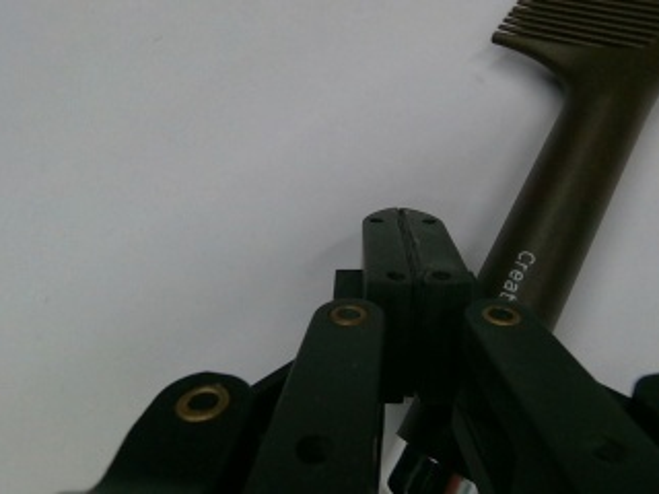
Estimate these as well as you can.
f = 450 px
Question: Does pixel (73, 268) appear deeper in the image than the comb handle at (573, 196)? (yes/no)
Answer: Yes

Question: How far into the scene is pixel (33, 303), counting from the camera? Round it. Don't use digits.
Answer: Five inches

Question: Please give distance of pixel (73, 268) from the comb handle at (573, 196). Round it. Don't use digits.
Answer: Five inches

